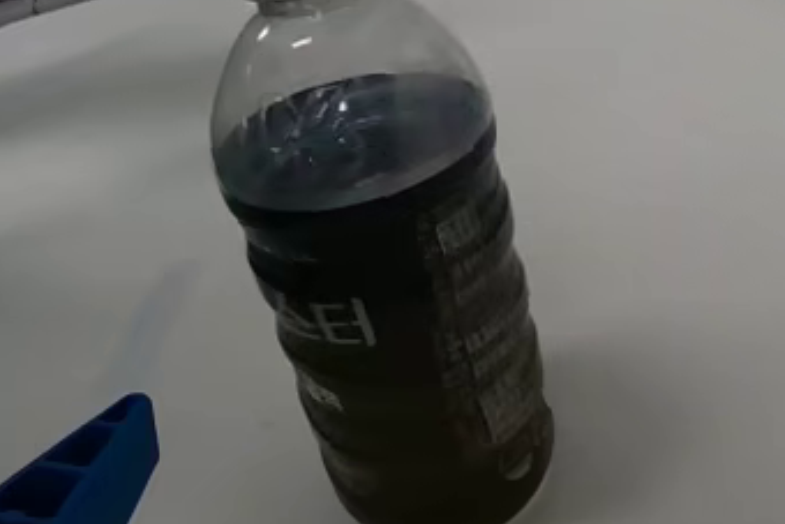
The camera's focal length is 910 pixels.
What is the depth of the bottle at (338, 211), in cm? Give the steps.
Real span ~ 6.3 cm
Edges: (242, 230), (503, 180)
Apparent span = sqrt((503 - 242)**2 + (230 - 180)**2) = 266 px
Depth = focal length * real span / apparent span = 910 * 6.3 / 266 = 21.6 cm
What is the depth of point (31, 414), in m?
0.335
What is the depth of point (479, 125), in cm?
21.1
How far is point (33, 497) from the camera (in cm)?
12.3
